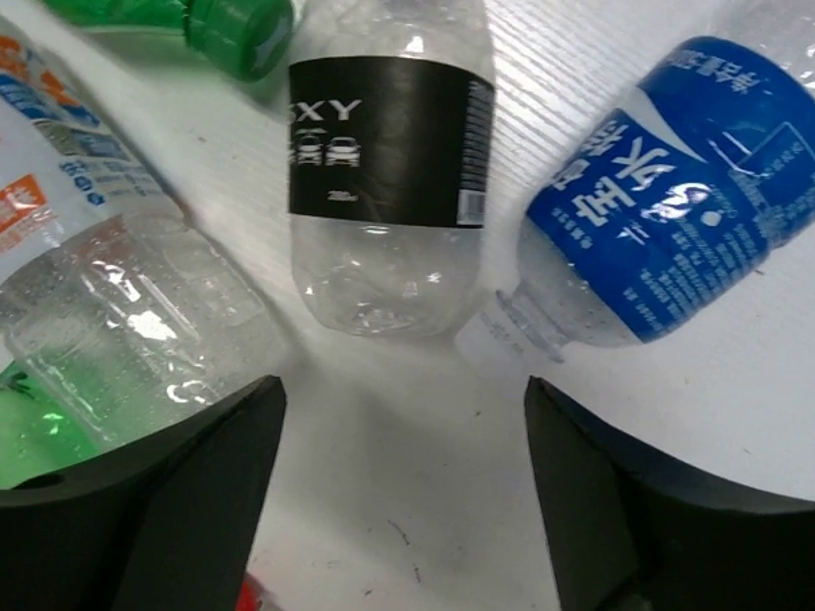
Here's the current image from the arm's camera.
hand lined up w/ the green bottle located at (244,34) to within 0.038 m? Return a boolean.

false

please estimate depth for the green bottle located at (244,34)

0.153 m

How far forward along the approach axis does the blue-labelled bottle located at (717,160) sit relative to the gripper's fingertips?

0.036 m

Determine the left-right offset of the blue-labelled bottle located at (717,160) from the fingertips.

0.080 m to the right

